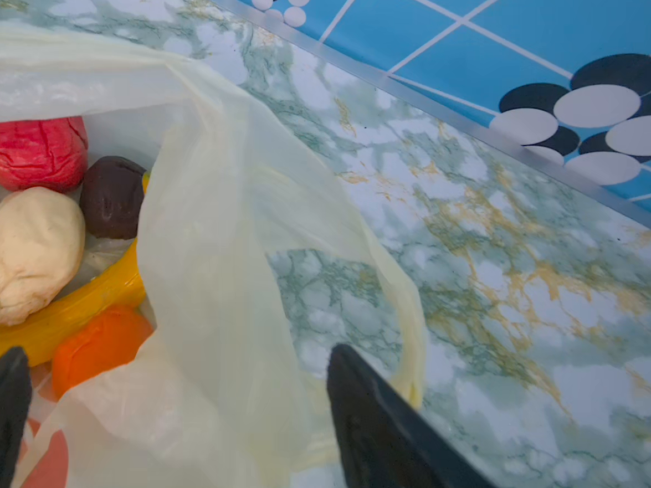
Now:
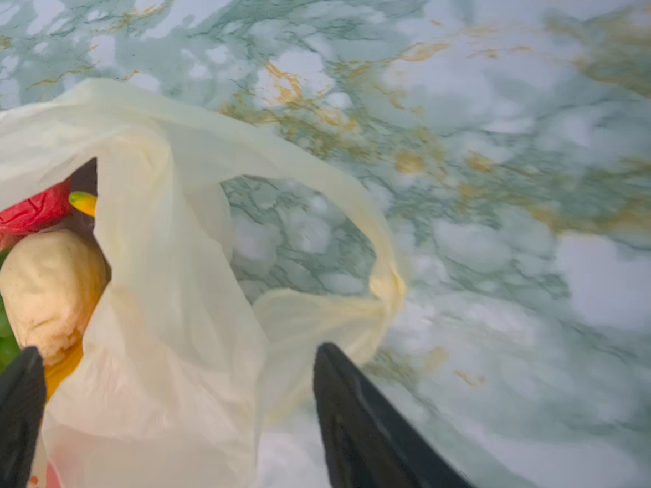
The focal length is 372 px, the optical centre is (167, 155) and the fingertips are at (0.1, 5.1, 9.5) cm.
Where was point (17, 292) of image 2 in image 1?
[19, 235]
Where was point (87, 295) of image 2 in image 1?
[77, 266]
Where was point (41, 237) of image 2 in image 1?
[53, 195]
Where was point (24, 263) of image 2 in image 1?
[35, 210]
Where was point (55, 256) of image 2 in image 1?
[66, 217]
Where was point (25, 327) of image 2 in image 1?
[6, 275]
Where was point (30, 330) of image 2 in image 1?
[13, 279]
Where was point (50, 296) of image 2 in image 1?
[53, 252]
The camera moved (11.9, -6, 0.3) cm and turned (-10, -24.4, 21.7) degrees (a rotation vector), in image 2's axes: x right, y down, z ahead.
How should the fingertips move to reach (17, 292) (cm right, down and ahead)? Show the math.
In image 1: (19, 235)
Lens distortion: small
Corrected for the turn = (19, 235) rotated by (10, 24.4, -21.7) degrees = (207, 183)
Shift in x = 207 - 17 = 190 px
Pixels from centre = 207 - 167 = 40 px
Depth = (focal length * move right - pixels from centre * move ahead) / shift = (372 * 11.9 - 40 * 0.3) / 190 = (4426.8 - 12) / 190 = 4414.8 / 190 = 23.2 cm
Right of the camera: about -9.5 cm
Down from the camera: about 8.1 cm
Offset = (right, down, depth) - fingertips = (-9.5, 8.1, 23.2) - (0.1, 5.1, 9.5) = (-9.6, 3.0, 13.7) cm
Is that point where the fingertips would close? no
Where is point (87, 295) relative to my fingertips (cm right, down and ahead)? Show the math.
In image 1: (77, 266)
Lens distortion: small
Corrected for the turn = (77, 266) rotated by (10, 24.4, -21.7) degrees = (269, 194)
Shift in x = 269 - 87 = 182 px
Pixels from centre = 269 - 167 = 102 px
Depth = (focal length * move right - pixels from centre * move ahead) / shift = (372 * 11.9 - 102 * 0.3) / 182 = (4426.8 - 30.6) / 182 = 4396.2 / 182 = 24.2 cm
Right of the camera: about -5.2 cm
Down from the camera: about 8.5 cm
Offset = (right, down, depth) - fingertips = (-5.2, 8.5, 24.2) - (0.1, 5.1, 9.5) = (-5.3, 3.4, 14.7) cm
Is that point where the fingertips would close? no
